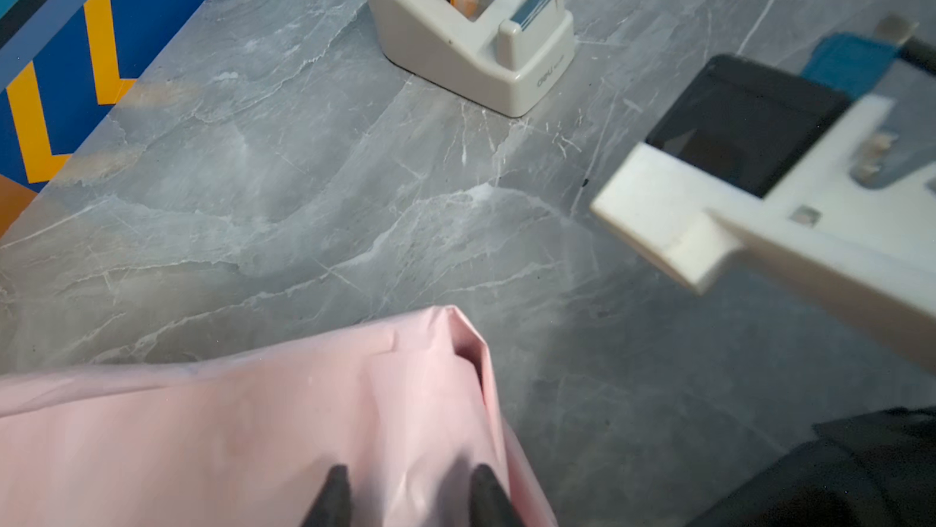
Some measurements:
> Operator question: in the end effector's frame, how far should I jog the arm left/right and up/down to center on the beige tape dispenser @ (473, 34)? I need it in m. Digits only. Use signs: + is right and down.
(0.034, -0.093)
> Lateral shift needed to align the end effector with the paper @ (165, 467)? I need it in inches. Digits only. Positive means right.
-2.8
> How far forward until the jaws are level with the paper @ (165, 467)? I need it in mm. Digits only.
18
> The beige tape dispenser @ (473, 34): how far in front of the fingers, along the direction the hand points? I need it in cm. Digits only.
17.1
